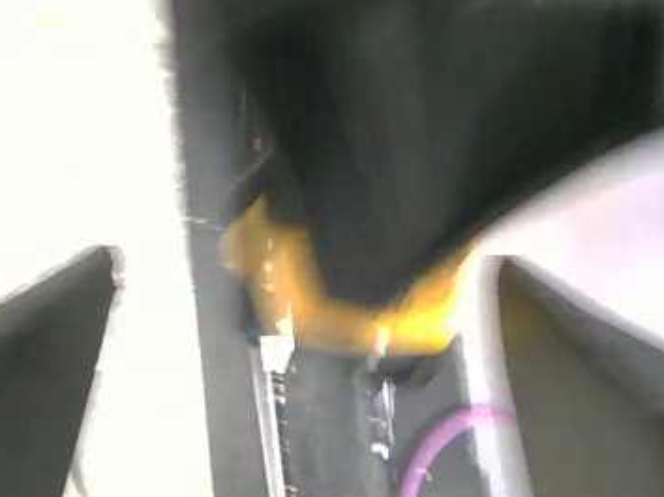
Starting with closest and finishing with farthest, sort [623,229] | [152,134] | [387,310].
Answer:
1. [387,310]
2. [152,134]
3. [623,229]

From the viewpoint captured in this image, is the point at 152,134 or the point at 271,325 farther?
the point at 271,325

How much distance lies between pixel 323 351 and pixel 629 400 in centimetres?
34.2

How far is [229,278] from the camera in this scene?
1.320ft

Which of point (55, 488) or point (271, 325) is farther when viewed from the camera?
point (271, 325)

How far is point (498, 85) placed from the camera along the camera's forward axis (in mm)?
100

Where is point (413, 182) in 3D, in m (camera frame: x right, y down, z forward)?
(0.013, -0.011, 0.118)

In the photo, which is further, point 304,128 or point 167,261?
point 167,261

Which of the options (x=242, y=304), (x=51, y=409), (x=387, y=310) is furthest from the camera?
(x=242, y=304)

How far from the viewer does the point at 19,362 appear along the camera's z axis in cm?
10.2

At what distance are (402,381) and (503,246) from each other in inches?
4.21

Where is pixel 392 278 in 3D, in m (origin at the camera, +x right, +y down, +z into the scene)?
(0.011, 0.005, 0.136)

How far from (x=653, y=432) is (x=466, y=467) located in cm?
39.7

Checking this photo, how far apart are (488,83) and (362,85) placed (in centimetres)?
1.9

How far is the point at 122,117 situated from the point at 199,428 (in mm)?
166

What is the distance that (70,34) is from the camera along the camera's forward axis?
14.27 inches

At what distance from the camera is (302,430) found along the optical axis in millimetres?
414

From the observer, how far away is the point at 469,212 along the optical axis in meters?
0.119

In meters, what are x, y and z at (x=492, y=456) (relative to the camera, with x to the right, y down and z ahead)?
(0.098, 0.126, 0.459)

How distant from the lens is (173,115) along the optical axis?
38.6cm

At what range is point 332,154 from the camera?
120 mm

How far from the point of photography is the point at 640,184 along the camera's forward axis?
1.678ft

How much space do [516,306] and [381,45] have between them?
5.1 centimetres
